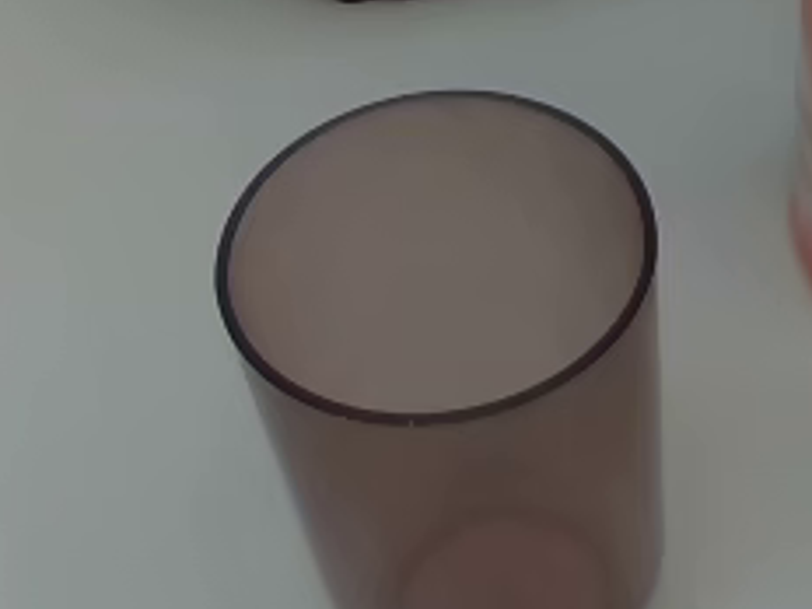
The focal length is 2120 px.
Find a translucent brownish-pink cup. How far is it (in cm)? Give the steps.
Pixel: (439, 260)
Edges: (255, 395), (657, 389)
Span in pixels = sqrt((657 - 255)**2 + (395 - 389)**2) = 402 px
Real span ~ 6.7 cm
Distance from the camera = focal length * real span / span in pixels = 2120 * 6.7 / 402 = 35.3 cm
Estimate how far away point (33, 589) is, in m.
0.43
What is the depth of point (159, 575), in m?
0.43
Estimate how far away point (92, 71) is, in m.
0.51
